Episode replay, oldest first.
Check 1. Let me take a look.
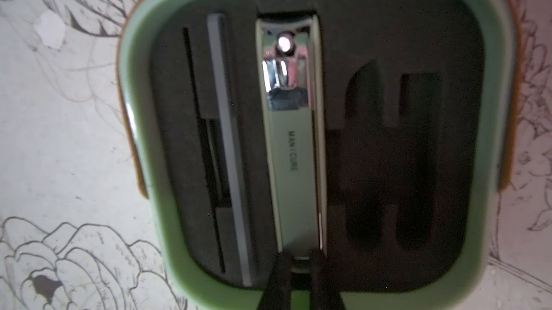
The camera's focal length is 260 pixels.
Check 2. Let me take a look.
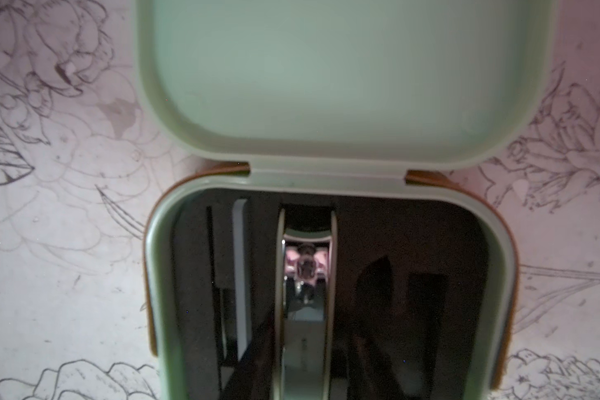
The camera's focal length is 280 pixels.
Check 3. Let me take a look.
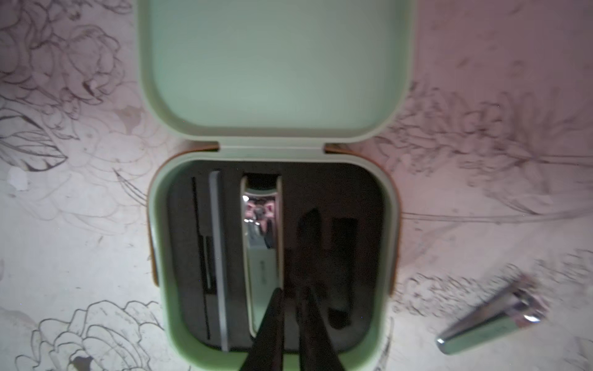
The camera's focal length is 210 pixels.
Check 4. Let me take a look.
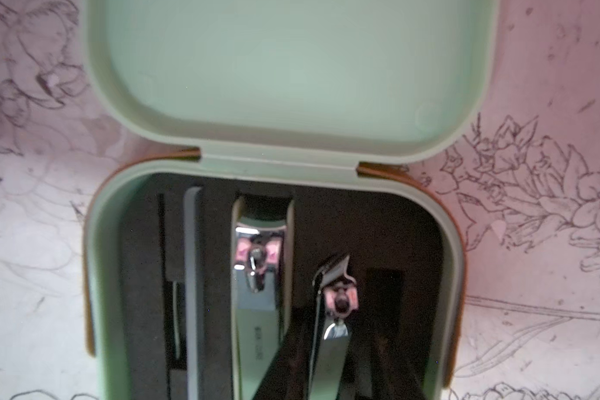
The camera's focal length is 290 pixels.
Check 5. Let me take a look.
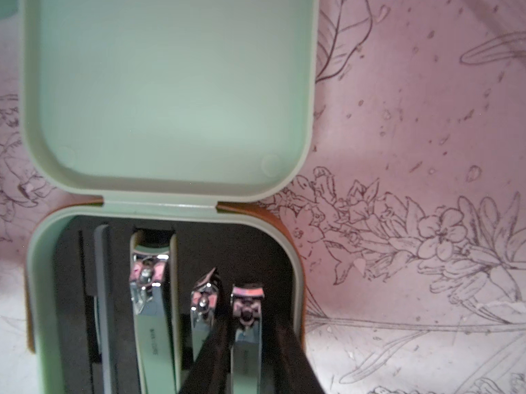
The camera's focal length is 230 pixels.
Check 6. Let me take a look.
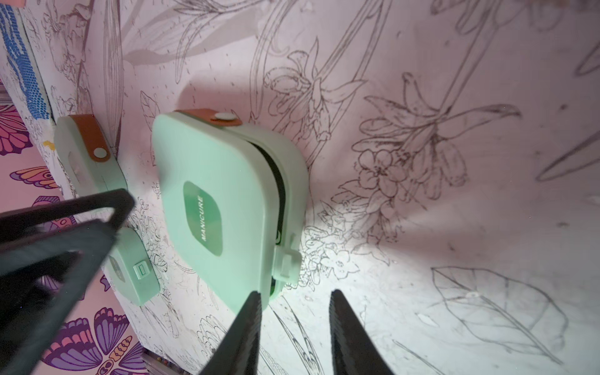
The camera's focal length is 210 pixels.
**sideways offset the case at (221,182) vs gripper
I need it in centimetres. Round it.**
4 to the left

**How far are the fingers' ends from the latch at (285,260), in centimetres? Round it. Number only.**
2

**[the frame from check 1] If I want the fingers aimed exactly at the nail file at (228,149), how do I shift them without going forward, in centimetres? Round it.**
2 to the left / 4 up

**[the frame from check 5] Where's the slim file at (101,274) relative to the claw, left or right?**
left

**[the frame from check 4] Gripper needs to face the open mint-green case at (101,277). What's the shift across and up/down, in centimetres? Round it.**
8 to the left / 2 up

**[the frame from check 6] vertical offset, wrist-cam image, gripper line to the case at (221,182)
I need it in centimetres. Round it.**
4 up

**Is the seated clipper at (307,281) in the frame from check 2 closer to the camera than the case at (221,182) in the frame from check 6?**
Yes

